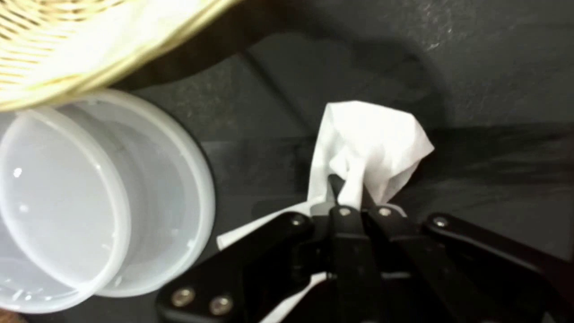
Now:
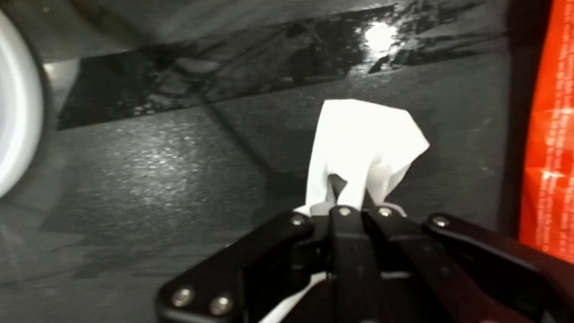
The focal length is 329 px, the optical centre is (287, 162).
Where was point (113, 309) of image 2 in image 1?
out of view
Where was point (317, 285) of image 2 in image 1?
on the gripper
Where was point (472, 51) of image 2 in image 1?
[554, 177]
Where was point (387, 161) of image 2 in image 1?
moved
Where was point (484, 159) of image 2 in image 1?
hidden
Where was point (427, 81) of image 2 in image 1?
[500, 198]
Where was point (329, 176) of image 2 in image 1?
moved
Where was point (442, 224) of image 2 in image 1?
on the gripper
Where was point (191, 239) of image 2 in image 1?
hidden
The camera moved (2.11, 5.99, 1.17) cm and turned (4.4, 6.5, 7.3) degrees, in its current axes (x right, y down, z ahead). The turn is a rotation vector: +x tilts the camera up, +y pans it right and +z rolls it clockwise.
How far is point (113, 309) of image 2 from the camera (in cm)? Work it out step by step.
Same point in image 1: out of view, so can't triangulate
Depth ≈ 17.7 cm
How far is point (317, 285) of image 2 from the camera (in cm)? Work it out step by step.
Same point in image 1: it moves with the camera, so can't triangulate
Depth ≈ 9.1 cm
